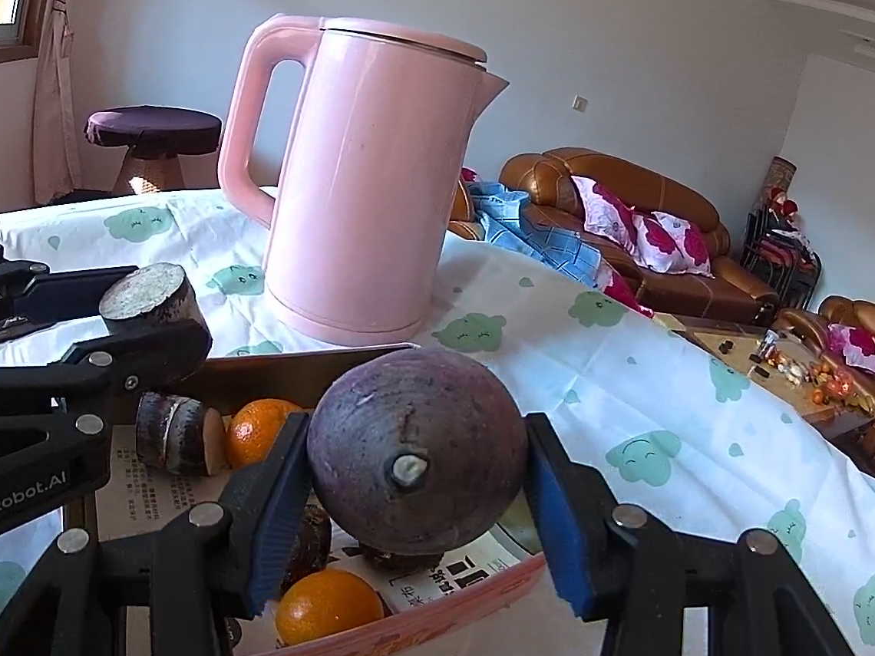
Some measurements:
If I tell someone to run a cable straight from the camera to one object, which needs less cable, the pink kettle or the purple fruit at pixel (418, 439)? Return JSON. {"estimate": "the purple fruit"}
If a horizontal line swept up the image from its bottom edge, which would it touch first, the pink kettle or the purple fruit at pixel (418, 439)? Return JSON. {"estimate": "the purple fruit"}
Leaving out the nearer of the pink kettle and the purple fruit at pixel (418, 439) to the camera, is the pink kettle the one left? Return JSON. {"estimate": "yes"}
